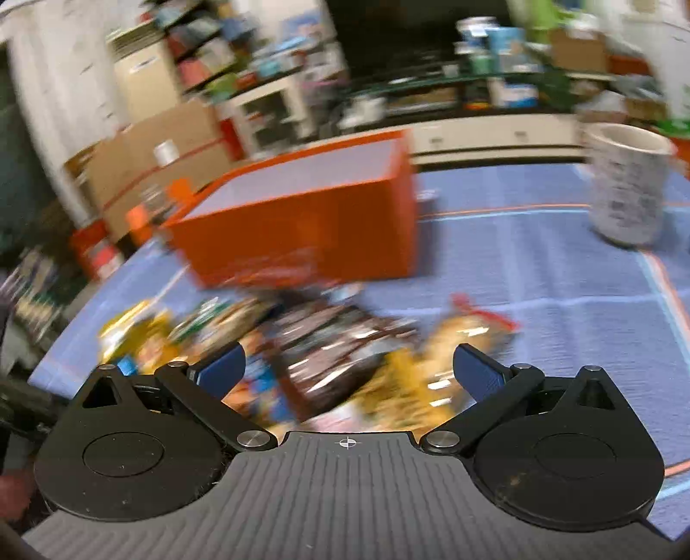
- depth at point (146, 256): 58.5 centimeters.
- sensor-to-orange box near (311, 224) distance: 29.2 centimeters.
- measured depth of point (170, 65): 181.3 centimeters.
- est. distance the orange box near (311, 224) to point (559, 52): 156.4 centimeters.
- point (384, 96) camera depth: 147.8 centimeters.
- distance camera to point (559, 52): 100.1 centimeters.
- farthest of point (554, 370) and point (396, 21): Point (396, 21).
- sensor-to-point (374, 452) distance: 5.5 centimeters.
